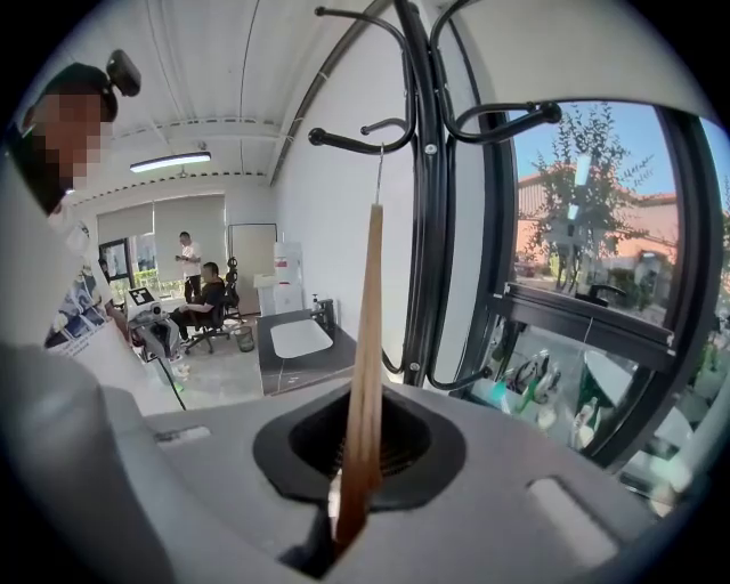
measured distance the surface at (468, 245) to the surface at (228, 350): 262.2 centimeters
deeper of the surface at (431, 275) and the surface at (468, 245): the surface at (468, 245)
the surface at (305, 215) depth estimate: 142.7 centimeters
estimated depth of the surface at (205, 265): 173.3 centimeters
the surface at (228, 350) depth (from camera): 180.8 centimeters
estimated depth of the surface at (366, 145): 15.2 centimeters
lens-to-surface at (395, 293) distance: 60.7 centimeters
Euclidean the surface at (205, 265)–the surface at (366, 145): 259.8 centimeters
